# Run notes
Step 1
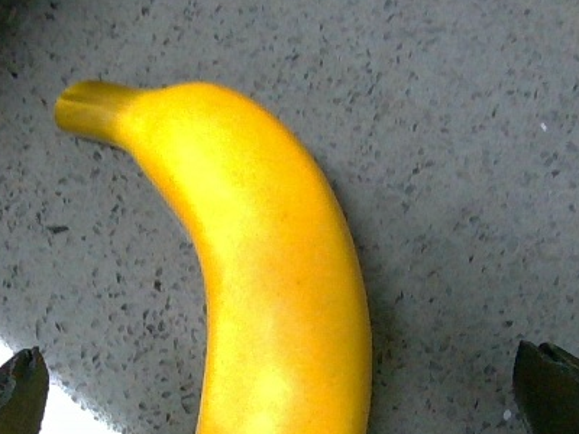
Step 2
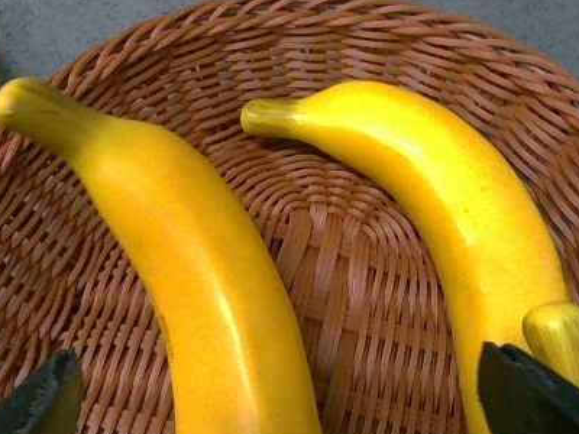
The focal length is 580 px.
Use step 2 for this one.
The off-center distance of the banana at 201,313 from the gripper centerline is 12 mm to the left.
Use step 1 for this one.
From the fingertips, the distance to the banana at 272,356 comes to 16 mm.
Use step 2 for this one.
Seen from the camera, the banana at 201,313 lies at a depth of 157 mm.
